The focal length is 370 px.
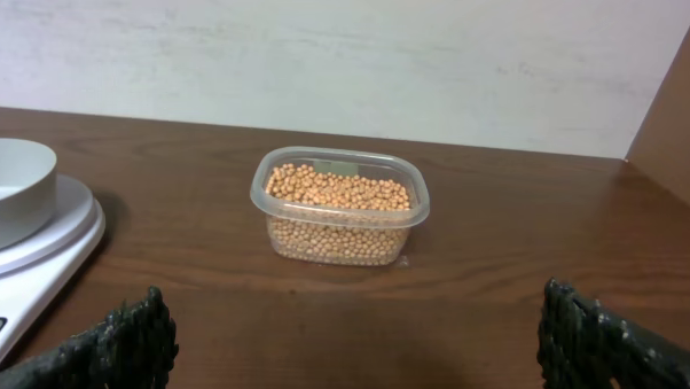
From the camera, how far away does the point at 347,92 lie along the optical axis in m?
0.580

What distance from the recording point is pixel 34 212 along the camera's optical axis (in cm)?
27.7

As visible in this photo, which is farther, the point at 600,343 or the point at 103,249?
the point at 103,249

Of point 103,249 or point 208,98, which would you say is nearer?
point 103,249

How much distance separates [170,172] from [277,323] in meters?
0.272

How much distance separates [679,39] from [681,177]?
212 millimetres

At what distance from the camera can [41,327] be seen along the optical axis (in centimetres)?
26.8

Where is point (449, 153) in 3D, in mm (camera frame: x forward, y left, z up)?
(603, -170, 67)

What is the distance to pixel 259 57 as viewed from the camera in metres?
0.546

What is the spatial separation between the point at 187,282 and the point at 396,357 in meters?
0.182

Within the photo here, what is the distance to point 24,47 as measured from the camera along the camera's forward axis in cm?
52.2

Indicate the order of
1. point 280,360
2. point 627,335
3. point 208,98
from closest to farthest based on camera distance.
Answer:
point 627,335
point 280,360
point 208,98

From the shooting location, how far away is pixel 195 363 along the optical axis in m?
0.256

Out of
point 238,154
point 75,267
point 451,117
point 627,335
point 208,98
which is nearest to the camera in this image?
point 627,335

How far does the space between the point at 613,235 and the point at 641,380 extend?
46.6 centimetres

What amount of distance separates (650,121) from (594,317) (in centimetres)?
73.1

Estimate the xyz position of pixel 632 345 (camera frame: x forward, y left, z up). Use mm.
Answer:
(67, -52, -28)

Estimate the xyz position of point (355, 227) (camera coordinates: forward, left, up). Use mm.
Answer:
(305, -9, -27)

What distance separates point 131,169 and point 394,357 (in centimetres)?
38.9

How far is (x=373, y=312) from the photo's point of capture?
12.15 inches

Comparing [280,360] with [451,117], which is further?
[451,117]

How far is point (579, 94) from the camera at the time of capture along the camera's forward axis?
60.0cm

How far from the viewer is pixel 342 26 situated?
528 mm
